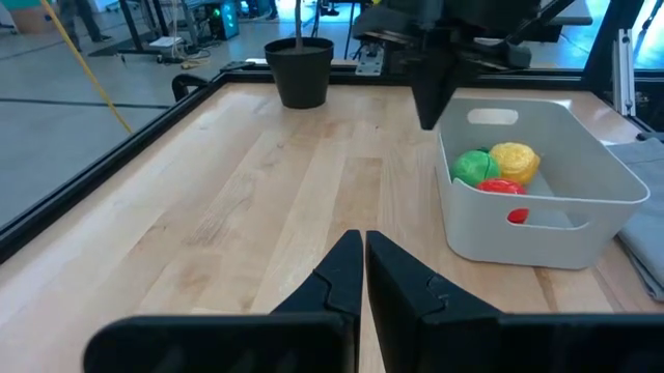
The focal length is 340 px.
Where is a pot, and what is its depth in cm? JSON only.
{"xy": [299, 70], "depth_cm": 54.7}
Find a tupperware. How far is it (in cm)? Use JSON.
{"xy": [472, 224], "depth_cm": 27.1}
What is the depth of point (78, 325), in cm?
26.6
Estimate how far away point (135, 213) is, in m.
0.375
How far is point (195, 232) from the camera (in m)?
0.349
